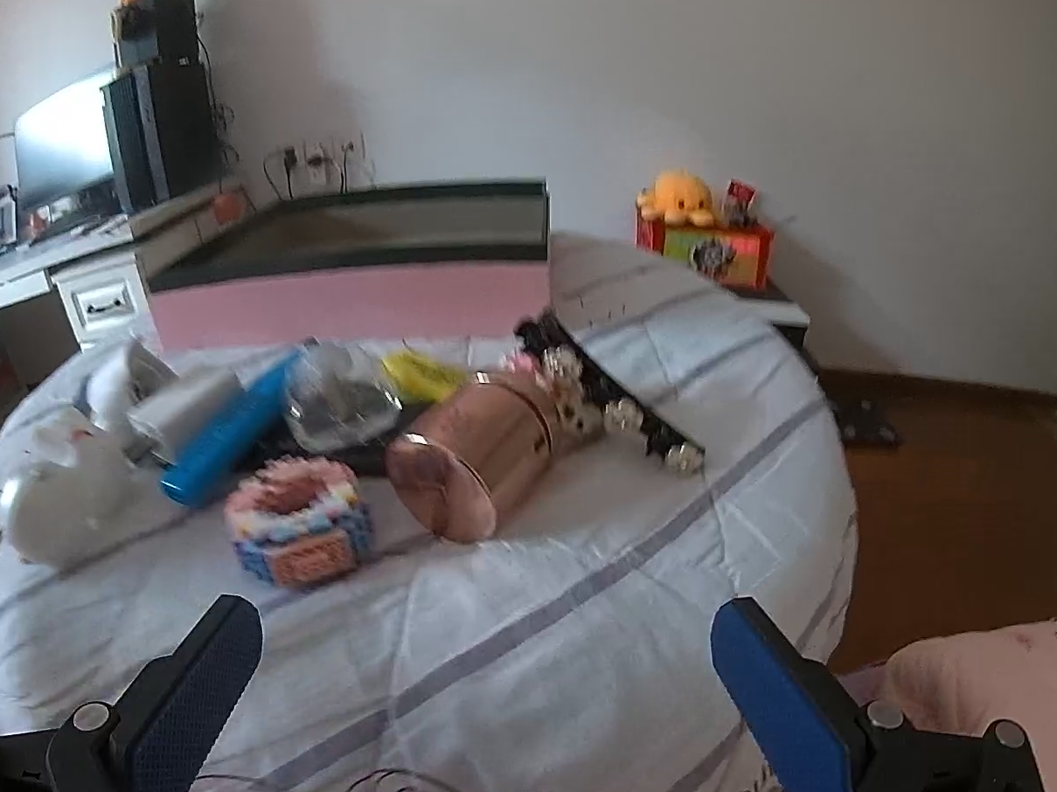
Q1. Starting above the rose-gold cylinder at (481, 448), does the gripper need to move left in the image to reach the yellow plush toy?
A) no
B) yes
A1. A) no

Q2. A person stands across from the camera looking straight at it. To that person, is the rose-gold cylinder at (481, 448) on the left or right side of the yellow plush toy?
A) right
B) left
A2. A) right

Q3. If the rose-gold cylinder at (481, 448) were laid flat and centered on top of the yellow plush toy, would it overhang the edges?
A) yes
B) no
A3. B) no

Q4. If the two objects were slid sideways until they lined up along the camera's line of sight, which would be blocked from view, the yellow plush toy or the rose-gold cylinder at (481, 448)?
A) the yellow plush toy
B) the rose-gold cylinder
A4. A) the yellow plush toy

